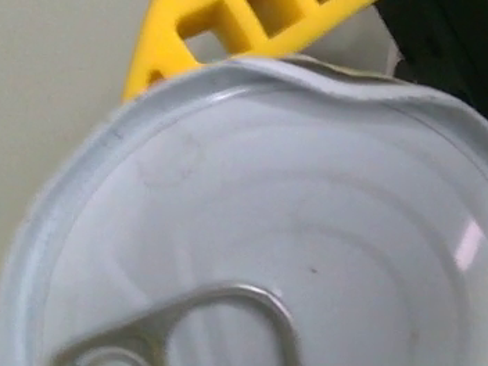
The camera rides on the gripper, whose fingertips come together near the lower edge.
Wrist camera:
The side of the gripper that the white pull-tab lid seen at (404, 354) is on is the right.
